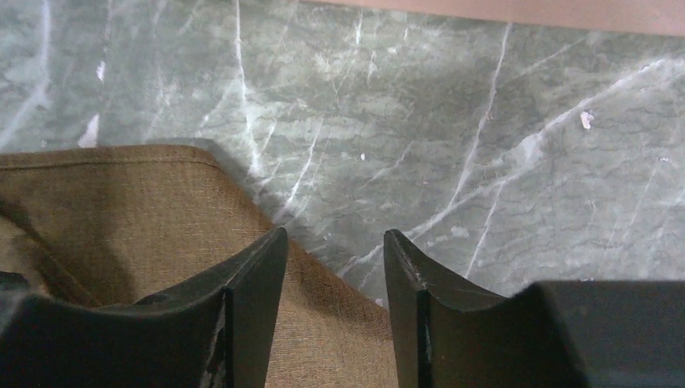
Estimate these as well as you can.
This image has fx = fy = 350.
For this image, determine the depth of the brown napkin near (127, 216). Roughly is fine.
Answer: Maybe 0.19 m.
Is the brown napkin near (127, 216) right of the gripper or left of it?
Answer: That's left.
